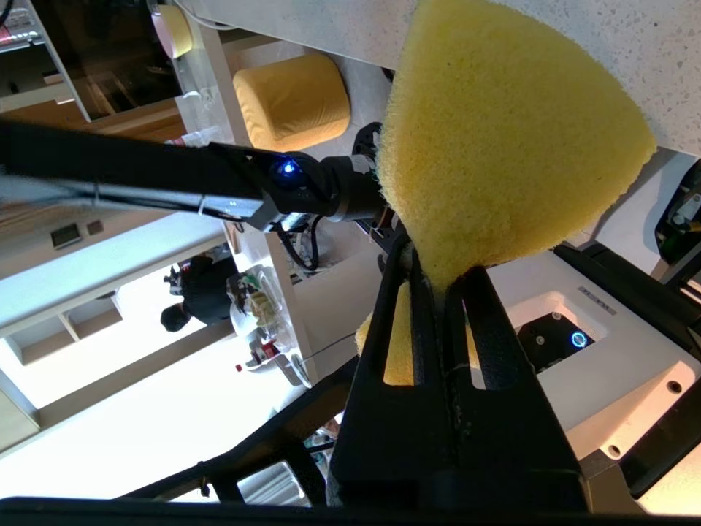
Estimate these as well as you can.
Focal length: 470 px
Guess how far point [320, 88] is from the lens.
[a] 1.1 m
[b] 2.3 m
b
Looking at this photo, what's the depth of point [296, 431]?
[a] 0.3 m
[b] 0.5 m
a
Taking depth into account, what's the distance between point [285, 80] and point [166, 372]?
[a] 4.7 m
[b] 8.4 m
[c] 2.6 m
c
Is point [312, 139] more remote from the camera than point [166, 372]?
[a] Yes
[b] No
b
How far away does point [225, 355] sit from the point where this was shot?
[a] 24.2 m
[b] 13.3 m
[c] 4.0 m
[d] 7.3 m
c
For this image, determine the depth of point [654, 367].
[a] 0.6 m
[b] 0.4 m
b
Tell me the distance from the viewpoint to point [285, 80].
[a] 4.6 m
[b] 2.2 m
b
